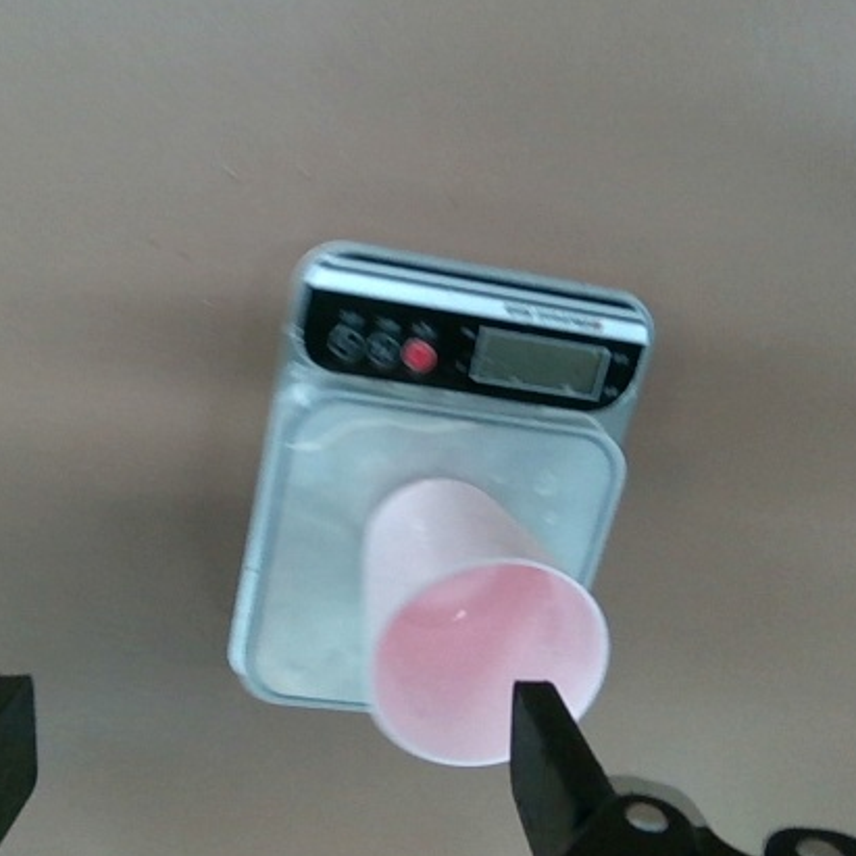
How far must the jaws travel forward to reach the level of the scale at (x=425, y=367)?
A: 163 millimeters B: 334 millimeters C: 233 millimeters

A: 163 millimeters

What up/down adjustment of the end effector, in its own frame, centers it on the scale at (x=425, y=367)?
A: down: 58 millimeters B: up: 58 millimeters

B: up: 58 millimeters

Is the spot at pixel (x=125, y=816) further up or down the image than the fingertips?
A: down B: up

A: down

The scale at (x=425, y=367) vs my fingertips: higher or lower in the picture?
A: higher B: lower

A: higher

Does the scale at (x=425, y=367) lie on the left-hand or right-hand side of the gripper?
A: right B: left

A: right

